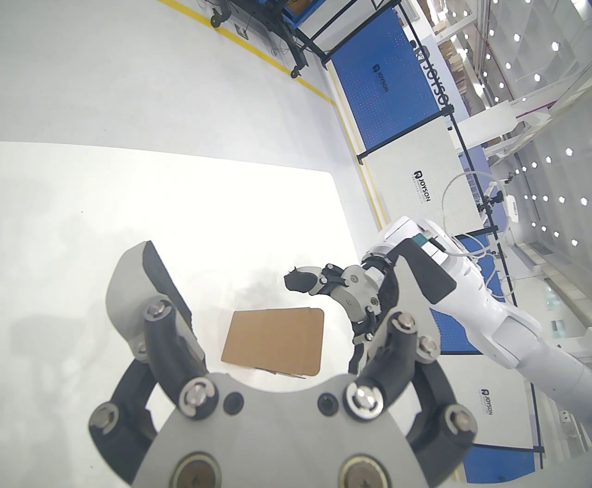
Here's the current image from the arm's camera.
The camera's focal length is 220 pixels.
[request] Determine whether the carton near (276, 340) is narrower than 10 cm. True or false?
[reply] true
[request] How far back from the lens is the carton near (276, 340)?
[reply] about 27.9 cm
